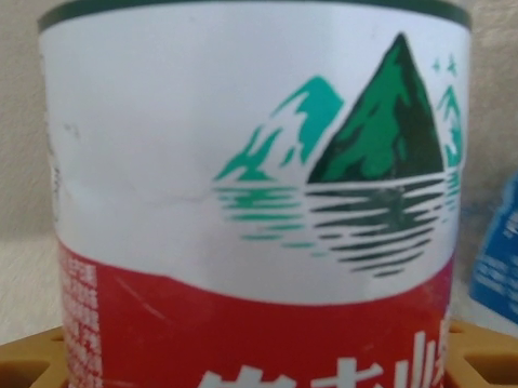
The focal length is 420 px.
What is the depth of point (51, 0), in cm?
11.3
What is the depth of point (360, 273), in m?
0.052
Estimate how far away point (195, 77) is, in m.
0.049
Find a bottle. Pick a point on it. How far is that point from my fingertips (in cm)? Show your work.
Where the fingertips would meet: at (252, 330), depth ≈ 9.4 cm
Bottle: at (256, 79), depth ≈ 4.9 cm
Forward = object depth − fingertip depth = 4.9 − 9.4 = -4.5 cm
Right of the fingertips ≈ 0.0 cm
Down from the fingertips ≈ -4.6 cm
Straight-line distance = √(forward² + right² + down²) = √((-4.5)² + 0.0² + (-4.6)²) = 6.4 cm
